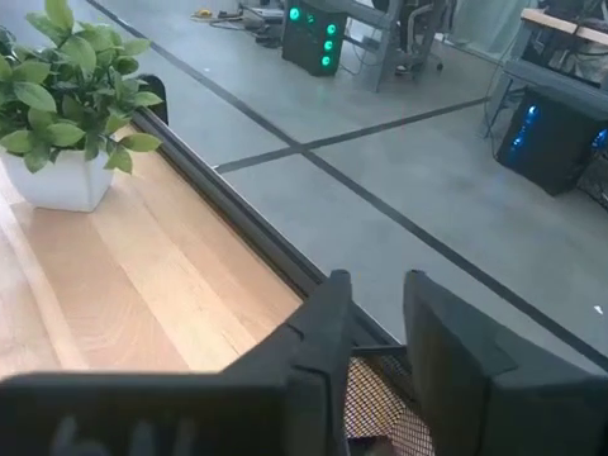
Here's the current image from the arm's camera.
Estimate how much forward motion is left before the fingertips draw even with the green potted plant. In millimetres, please. Tell me briefly. -> 181 millimeters or so.
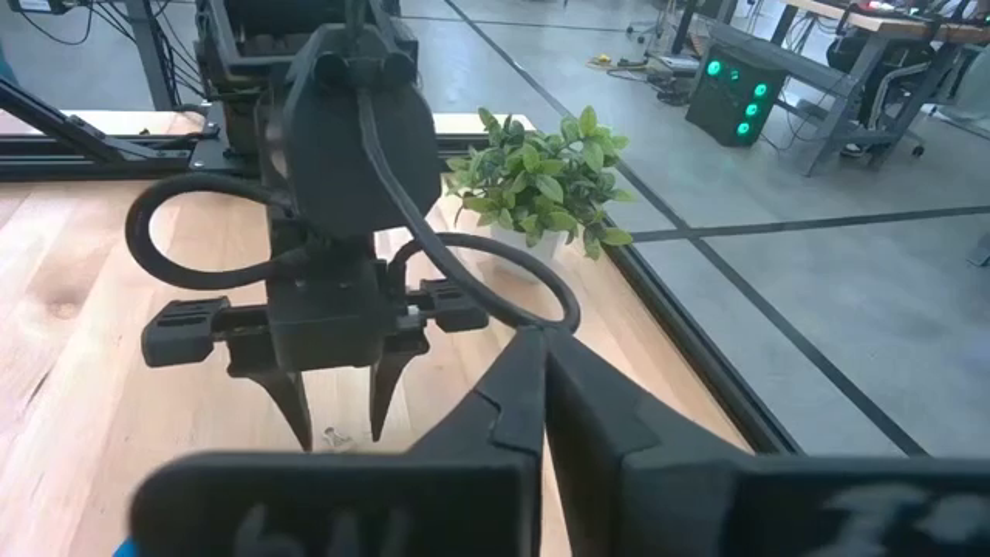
Estimate how much forward motion is left before the fingertips draw even with the green potted plant. In millimetres, please. Tell me briefly. -> 300 millimeters or so.
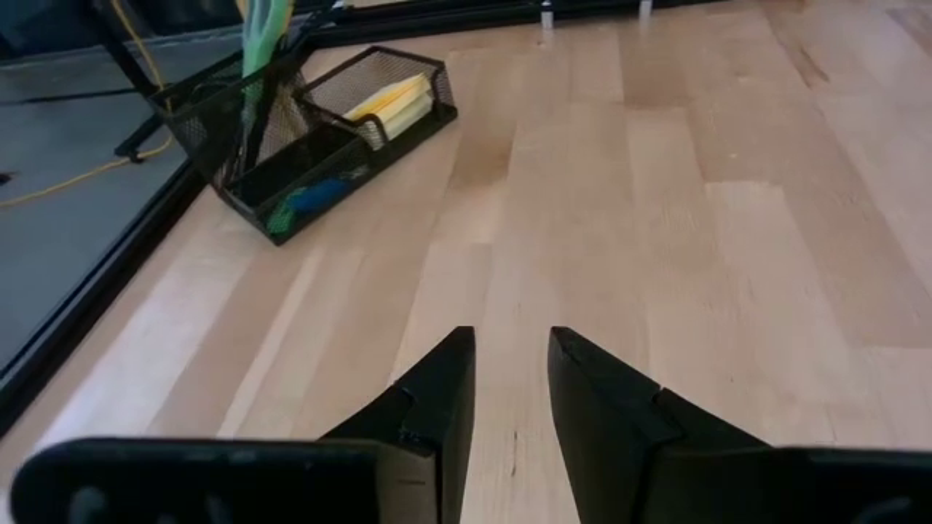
Estimate how much forward motion is left before the fingertips draw even with the organizer at [286, 152]. In millimetres, please. Tell me briefly. -> 309 millimeters or so.
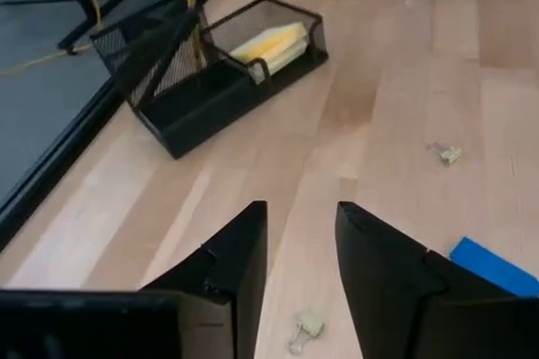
Estimate how much forward motion is left before the fingertips draw even with the blue eraser. In millimetres, please. Tell me briefly. -> 106 millimeters or so.
